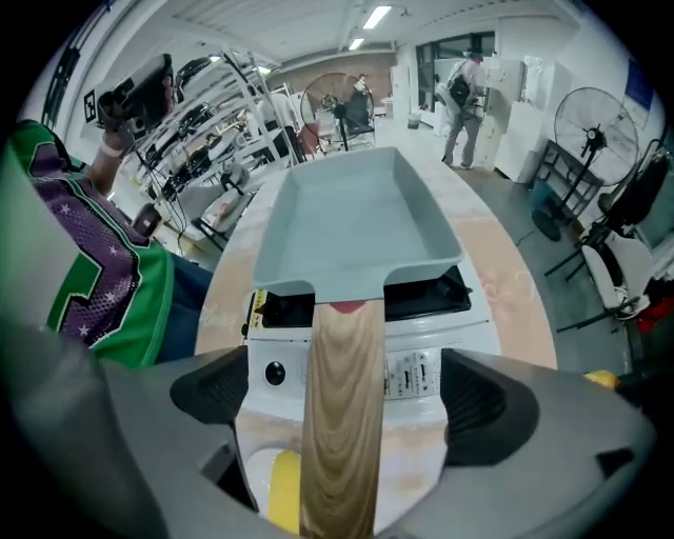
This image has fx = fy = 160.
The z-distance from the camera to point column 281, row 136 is 1.43 meters.
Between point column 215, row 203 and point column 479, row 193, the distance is 2.72 meters.
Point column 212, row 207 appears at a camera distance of 1.02 meters.
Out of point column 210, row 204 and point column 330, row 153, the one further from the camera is point column 330, row 153.
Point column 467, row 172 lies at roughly 1.78 meters from the camera.
